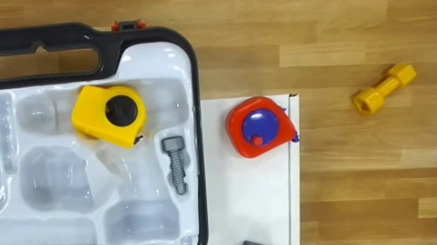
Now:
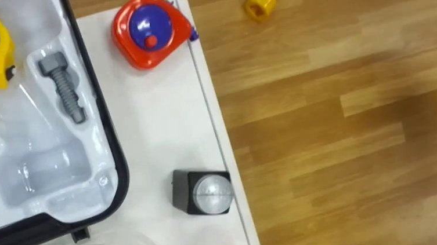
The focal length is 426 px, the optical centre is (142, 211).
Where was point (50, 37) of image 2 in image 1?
[176, 119]
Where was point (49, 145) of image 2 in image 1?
[150, 198]
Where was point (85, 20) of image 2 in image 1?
[207, 102]
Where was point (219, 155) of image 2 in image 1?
[287, 238]
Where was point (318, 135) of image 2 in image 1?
[387, 228]
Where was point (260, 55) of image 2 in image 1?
[354, 145]
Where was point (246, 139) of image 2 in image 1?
[317, 215]
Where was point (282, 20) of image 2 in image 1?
[386, 117]
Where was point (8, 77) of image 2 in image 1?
[135, 142]
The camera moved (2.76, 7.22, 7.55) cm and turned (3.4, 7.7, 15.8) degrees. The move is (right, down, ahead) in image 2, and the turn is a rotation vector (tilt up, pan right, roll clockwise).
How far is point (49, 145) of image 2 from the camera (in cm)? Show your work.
Same point in image 1: (150, 198)
Lens distortion: small
With the camera's turn undone = (150, 198) rotated by (-3.4, -7.7, -15.8) degrees = (93, 229)
Shift in y = 229 - 145 = 84 px
Pixels from centre = 229 - 211 = 18 px
Depth = (focal length * move down - pixels from centre * move ahead) / shift = (426 * 7.22 - 18 * 7.55) / 84 = (3075.72 - 135.9) / 84 = 2939.82 / 84 = 35.0 cm
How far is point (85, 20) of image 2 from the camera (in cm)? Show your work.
Same point in image 1: (207, 102)
Lens distortion: small
With the camera's turn undone = (207, 102) rotated by (-3.4, -7.7, -15.8) degrees = (122, 123)
Shift in y = 123 - 20 = 103 px
Pixels from centre = 123 - 211 = -88 px
Depth = (focal length * move down - pixels from centre * move ahead) / shift = (426 * 7.22 - (-88) * 7.55) / 103 = (3075.72 - (-664.4)) / 103 = 3740.12 / 103 = 36.3 cm
